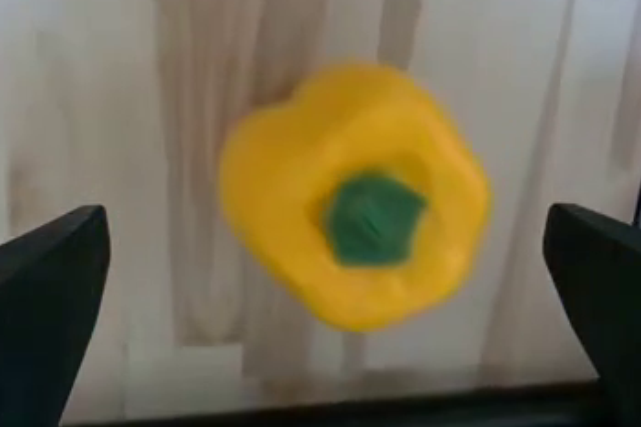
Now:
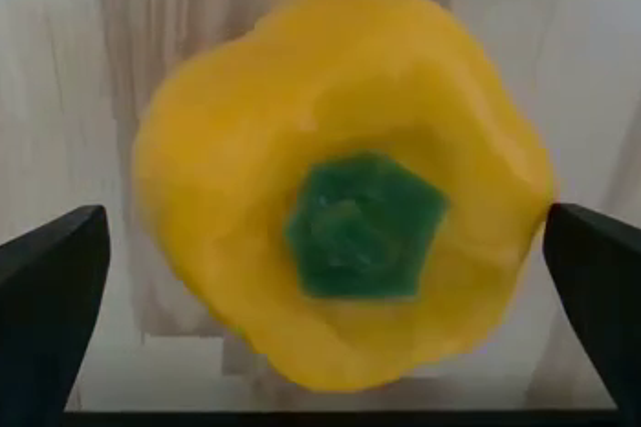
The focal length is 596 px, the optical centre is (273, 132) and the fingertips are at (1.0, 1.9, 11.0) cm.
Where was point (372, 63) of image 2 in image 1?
[374, 113]
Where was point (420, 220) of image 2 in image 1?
[410, 212]
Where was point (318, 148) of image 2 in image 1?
[342, 168]
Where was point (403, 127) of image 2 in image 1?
[395, 153]
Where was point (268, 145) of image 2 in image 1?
[310, 167]
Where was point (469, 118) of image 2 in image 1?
[441, 141]
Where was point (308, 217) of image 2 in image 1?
[338, 212]
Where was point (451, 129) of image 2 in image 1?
[426, 154]
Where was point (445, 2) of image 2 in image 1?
[408, 72]
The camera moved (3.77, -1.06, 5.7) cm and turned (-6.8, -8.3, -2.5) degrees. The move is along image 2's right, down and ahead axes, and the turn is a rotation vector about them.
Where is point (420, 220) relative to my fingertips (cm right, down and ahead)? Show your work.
In image 1: (410, 212)
Lens distortion: small
With the camera's turn undone = (410, 212) rotated by (6.8, 8.3, 2.5) degrees = (501, 151)
Shift in x = 501 - 420 = 81 px
Pixels from centre = 501 - 273 = 228 px
Depth = (focal length × move right - pixels from centre × move ahead) / shift = (596 × 3.77 - 228 × 5.7) / 81 = (2246.92 - 1299.6) / 81 = 947.32 / 81 = 11.7 cm
Right of the camera = (x - centre x) × depth / focal length = (420 - 273) × 11.7 / 596 = 2.9 cm
Down from the camera = (y - centre y) × depth / focal length = (220 - 132) × 11.7 / 596 = 1.7 cm
Offset = (right, down, depth) - fingertips = (2.9, 1.7, 11.7) - (1.0, 1.9, 11.0) = (1.9, -0.2, 0.7) cm
Between the fingers? maybe
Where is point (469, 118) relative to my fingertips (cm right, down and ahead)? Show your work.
In image 1: (441, 141)
Lens distortion: small
With the camera's turn undone = (441, 141) rotated by (6.8, 8.3, 2.5) degrees = (541, 78)
Shift in x = 541 - 469 = 72 px
Pixels from centre = 541 - 273 = 268 px
Depth = (focal length × move right - pixels from centre × move ahead) / shift = (596 × 3.77 - 268 × 5.7) / 72 = (2246.92 - 1527.6) / 72 = 719.32 / 72 = 10.0 cm
Right of the camera = (x - centre x) × depth / focal length = (469 - 273) × 10.0 / 596 = 3.3 cm
Down from the camera = (y - centre y) × depth / focal length = (118 - 132) × 10.0 / 596 = -0.2 cm
Offset = (right, down, depth) - fingertips = (3.3, -0.2, 10.0) - (1.0, 1.9, 11.0) = (2.3, -2.1, -1.0) cm
Between the fingers? no
